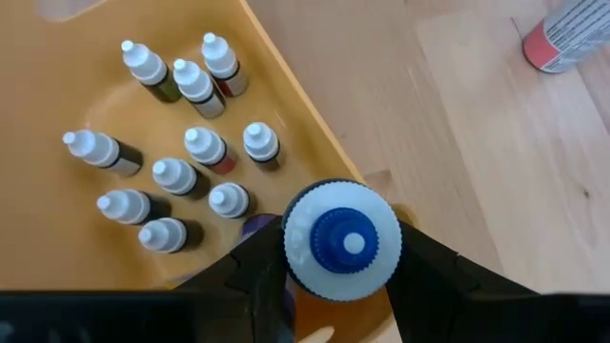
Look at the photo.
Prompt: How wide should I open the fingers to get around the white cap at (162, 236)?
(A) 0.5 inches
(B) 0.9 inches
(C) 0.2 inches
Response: B

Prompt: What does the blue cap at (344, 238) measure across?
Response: 0.6 inches

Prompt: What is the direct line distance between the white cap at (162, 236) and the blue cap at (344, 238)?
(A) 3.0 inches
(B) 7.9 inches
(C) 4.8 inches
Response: C

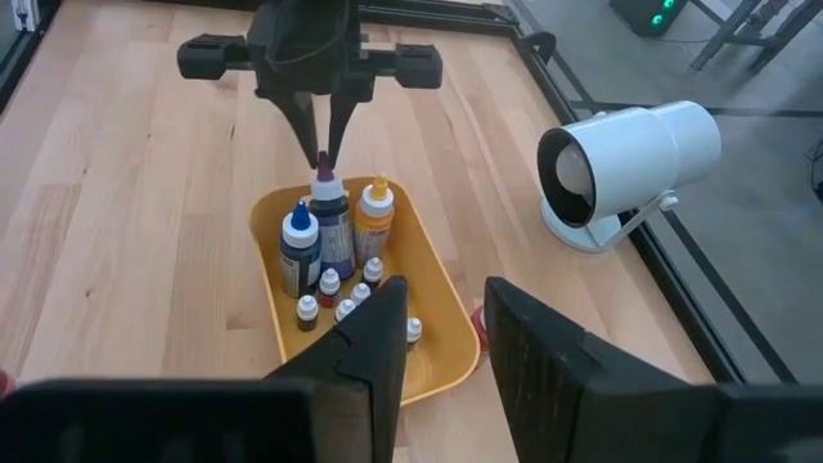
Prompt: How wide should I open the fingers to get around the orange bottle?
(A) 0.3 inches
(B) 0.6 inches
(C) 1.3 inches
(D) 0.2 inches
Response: C

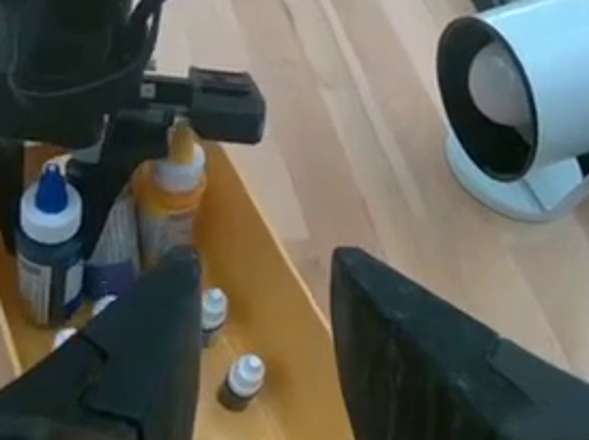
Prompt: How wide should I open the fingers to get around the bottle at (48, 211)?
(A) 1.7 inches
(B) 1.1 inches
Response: B

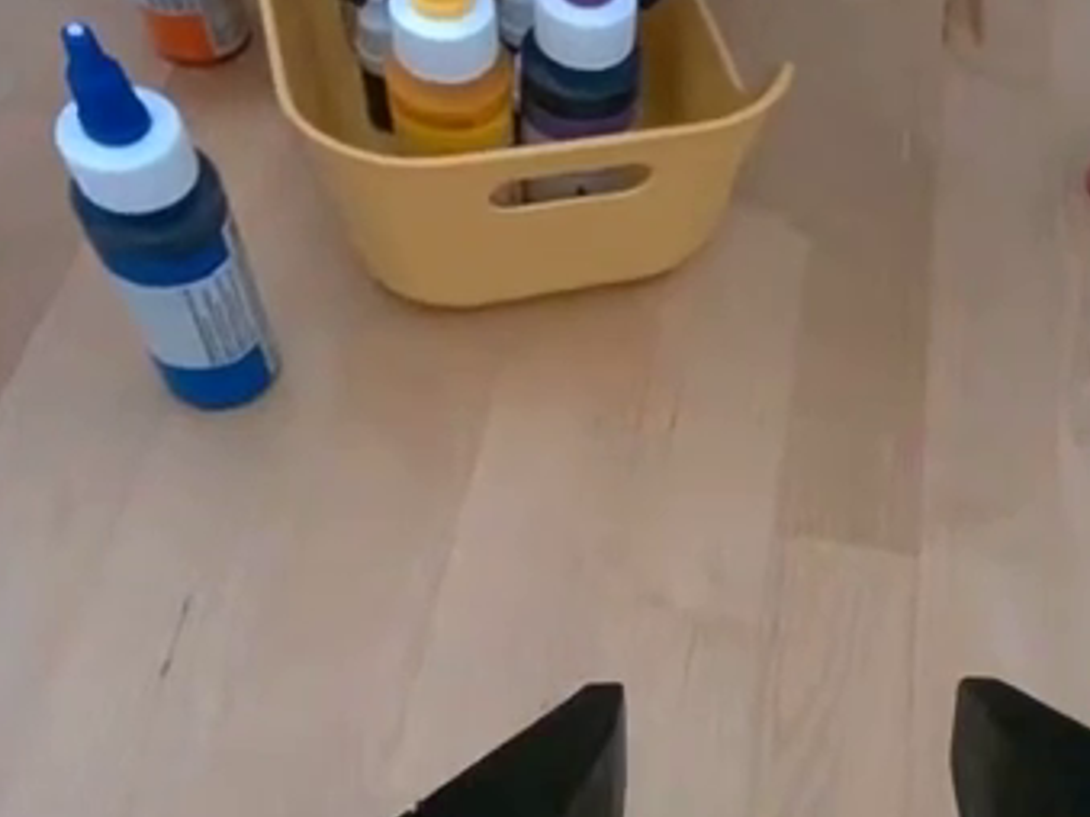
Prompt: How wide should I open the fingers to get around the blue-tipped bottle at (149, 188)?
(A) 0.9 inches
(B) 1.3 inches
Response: B

